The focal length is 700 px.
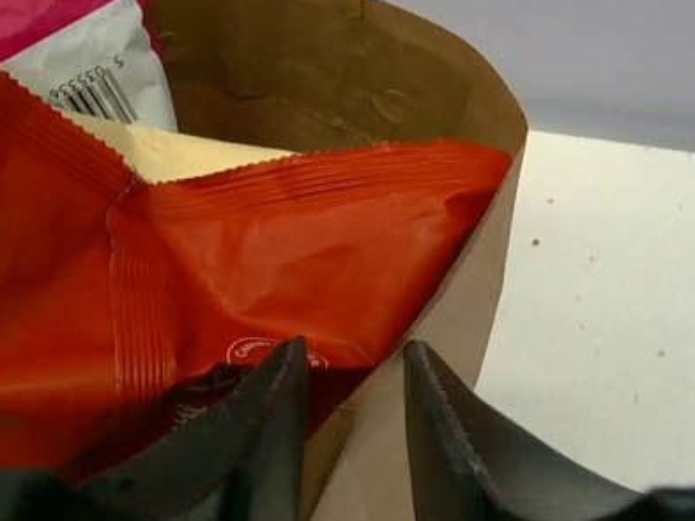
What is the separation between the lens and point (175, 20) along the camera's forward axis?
20.6cm

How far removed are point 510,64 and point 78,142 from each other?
1.452 ft

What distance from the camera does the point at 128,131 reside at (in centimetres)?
18.4

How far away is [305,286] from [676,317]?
41.3 centimetres

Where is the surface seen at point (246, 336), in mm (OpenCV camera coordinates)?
(-23, 17, 159)

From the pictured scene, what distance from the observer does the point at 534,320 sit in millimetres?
484

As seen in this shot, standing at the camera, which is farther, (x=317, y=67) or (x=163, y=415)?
(x=317, y=67)

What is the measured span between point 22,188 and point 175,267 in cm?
3.8

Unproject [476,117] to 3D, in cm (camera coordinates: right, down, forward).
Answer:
(3.6, -4.0, 19.6)

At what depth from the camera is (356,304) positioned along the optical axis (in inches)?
6.49

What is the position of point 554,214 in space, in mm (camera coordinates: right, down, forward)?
(158, -35, 528)

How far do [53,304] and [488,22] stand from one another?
1.425 ft

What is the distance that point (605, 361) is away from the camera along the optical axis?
1.555 feet

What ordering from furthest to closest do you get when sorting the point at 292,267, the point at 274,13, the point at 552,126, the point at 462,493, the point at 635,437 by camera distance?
the point at 552,126 → the point at 635,437 → the point at 274,13 → the point at 292,267 → the point at 462,493

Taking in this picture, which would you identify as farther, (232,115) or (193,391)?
(232,115)

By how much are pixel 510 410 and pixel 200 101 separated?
1.006 ft

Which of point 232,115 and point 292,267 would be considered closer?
point 292,267

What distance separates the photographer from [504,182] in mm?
172

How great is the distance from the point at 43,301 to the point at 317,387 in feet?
0.200

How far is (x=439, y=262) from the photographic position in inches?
6.66

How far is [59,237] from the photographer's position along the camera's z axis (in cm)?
14.9

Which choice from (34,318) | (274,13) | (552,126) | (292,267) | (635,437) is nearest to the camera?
(34,318)

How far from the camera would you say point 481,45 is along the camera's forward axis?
1.712 feet
